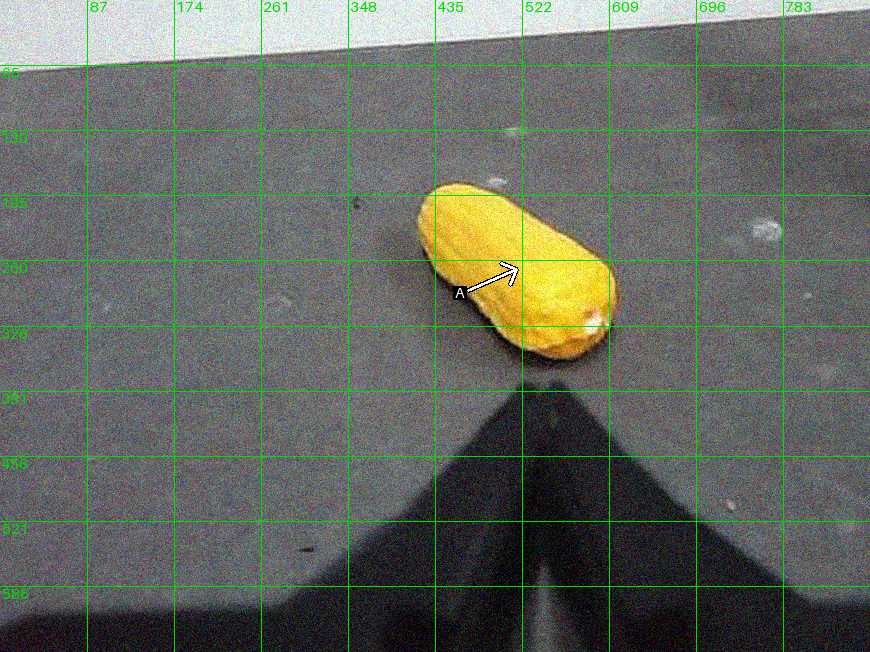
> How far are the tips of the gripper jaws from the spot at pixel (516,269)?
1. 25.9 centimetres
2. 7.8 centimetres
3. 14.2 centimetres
1. 25.9 centimetres
